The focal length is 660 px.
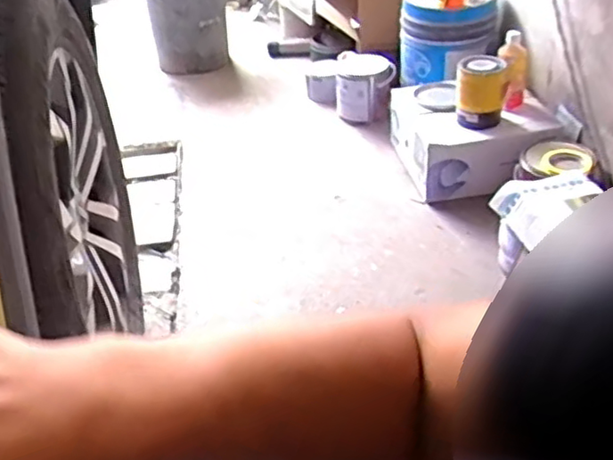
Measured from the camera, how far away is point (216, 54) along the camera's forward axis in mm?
2290

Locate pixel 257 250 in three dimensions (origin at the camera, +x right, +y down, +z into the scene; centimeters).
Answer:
(-10.6, 4.5, 140.4)

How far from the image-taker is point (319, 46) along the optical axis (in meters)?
2.30

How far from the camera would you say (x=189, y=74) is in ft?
7.62

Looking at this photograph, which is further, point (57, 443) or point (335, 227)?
point (335, 227)

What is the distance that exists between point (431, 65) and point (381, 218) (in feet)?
1.91

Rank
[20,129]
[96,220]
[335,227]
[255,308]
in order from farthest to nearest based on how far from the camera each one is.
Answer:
[335,227] → [255,308] → [96,220] → [20,129]

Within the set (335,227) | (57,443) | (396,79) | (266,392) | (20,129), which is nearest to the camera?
(57,443)

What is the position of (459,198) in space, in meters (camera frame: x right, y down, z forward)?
(0.377, -0.078, 1.616)

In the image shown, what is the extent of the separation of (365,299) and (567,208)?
424mm

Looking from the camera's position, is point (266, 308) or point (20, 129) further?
point (266, 308)

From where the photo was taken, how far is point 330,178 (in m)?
1.71

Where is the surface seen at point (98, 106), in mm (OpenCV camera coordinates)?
(-388, -230, 1221)

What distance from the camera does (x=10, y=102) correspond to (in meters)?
0.69

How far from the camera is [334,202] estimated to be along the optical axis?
5.344 feet

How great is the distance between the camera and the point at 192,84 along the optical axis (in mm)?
2279

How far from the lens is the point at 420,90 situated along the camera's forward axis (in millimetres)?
1717

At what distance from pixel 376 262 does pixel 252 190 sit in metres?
0.46

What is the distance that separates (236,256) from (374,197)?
1.320 feet

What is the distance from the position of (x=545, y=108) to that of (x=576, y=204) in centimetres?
56.5

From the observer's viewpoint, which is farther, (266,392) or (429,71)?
(429,71)

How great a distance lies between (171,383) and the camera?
252 mm

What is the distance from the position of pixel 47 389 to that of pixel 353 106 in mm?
1811
